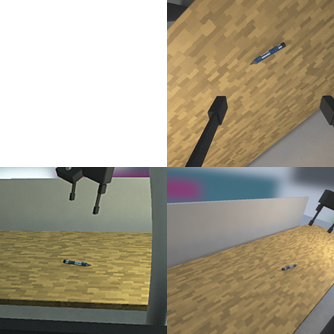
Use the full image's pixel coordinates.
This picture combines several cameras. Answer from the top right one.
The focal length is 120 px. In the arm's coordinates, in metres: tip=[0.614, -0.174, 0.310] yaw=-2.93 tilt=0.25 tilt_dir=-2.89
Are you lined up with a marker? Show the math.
Marker: pixel (269, 53)
Spot straight below the gripper: (245, 46)
Offset right in the image ≈ 0.069 m
Offset up in the image ≈ -0.021 m
Image right, in the arm's axes = (cos(yaw), sin(yaw)) = (cos(-2.93), sin(-2.93)) = (-0.978, -0.210)
Image up, in the arm's axes = (-sin(yaw), cos(yaw)) = (0.210, -0.978)
Move = offset right * image right + offset up * image up = 0.069 * (-0.978, -0.210) + (-0.021) * (0.210, -0.978) = (-0.072, 0.006) m
Target = tip + move = (0.614, -0.174) + (-0.072, 0.006) = (0.542, -0.168) m
Length of the move = sqrt((-0.072)^2 + 0.006^2) = 0.072 m
Lined up (within 0.02 m)? 0.072 >= 0.02, so no
